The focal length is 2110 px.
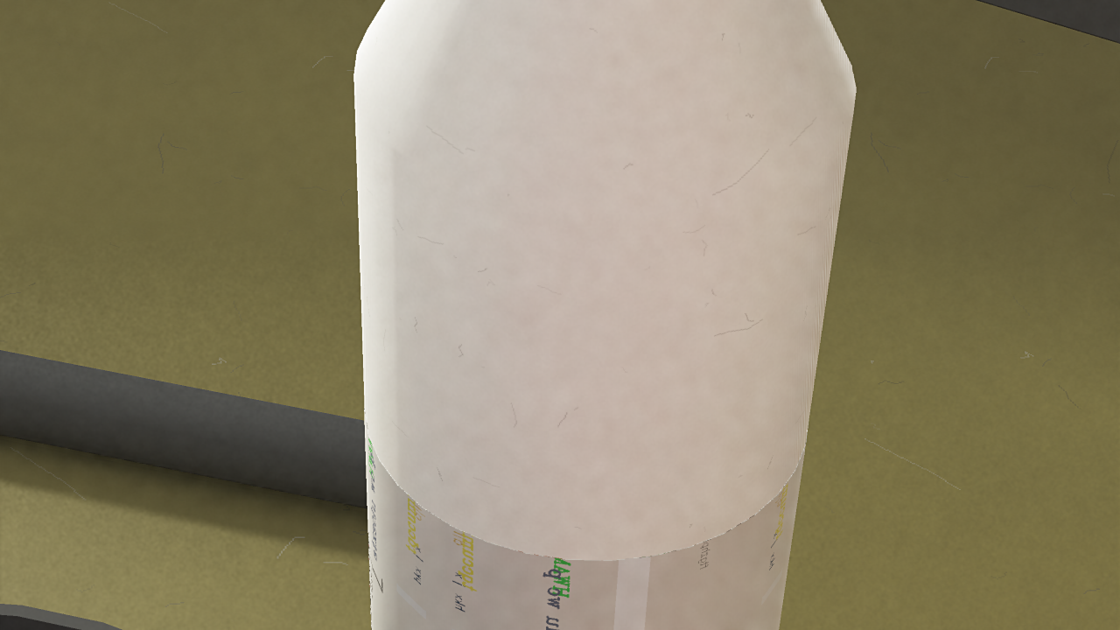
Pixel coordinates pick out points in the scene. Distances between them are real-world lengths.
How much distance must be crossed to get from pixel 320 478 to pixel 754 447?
244 millimetres

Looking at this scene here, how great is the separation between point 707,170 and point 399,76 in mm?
54

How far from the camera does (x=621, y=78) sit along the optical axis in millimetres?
333

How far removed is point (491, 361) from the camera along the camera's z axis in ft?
1.184

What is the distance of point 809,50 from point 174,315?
37.5 centimetres

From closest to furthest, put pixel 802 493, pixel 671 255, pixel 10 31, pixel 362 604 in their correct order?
pixel 671 255 < pixel 362 604 < pixel 802 493 < pixel 10 31

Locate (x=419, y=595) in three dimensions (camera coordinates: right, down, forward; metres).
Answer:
(-0.027, 0.055, 0.411)

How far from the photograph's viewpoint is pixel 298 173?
0.747 metres

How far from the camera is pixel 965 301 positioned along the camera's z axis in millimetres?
704

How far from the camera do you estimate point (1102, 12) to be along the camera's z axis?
0.588 m

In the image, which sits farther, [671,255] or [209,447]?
[209,447]

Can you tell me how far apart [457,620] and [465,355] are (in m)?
0.067

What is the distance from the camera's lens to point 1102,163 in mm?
770

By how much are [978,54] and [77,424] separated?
39.3 cm

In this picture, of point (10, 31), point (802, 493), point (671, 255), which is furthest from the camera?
point (10, 31)

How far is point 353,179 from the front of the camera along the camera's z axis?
2.446ft

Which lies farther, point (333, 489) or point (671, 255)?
point (333, 489)

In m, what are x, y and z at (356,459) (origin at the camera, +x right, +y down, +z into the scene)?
(-0.058, 0.041, 0.601)

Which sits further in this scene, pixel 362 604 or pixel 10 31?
pixel 10 31

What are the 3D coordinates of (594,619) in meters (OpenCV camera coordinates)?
(0.006, 0.057, 0.396)

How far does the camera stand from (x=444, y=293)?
35.8cm

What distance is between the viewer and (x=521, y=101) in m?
0.336

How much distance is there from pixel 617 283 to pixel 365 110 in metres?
0.053
